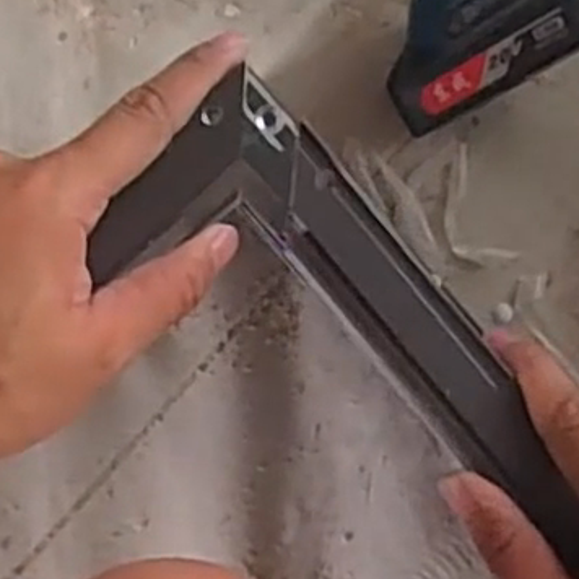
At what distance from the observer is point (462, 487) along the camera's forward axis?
0.383 meters

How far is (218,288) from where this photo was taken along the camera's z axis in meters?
0.556

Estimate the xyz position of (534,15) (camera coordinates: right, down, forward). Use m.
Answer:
(0.113, -0.127, 0.468)

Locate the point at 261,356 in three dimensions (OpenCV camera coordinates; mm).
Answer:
(-15, 36, 563)

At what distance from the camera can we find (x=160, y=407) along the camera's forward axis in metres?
0.564

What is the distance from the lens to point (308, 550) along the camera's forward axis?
22.63 inches

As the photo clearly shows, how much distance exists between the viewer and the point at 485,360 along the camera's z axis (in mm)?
392

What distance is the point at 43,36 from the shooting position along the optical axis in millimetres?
545

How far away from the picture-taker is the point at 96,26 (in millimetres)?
545

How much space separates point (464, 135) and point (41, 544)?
313mm

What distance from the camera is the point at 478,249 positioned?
22.44 inches

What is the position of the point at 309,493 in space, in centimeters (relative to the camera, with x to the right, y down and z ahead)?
(1.2, 10.9, 57.3)

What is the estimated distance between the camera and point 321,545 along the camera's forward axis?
57.5 centimetres

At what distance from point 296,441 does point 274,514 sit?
0.040 metres

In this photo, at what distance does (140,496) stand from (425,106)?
0.254 m
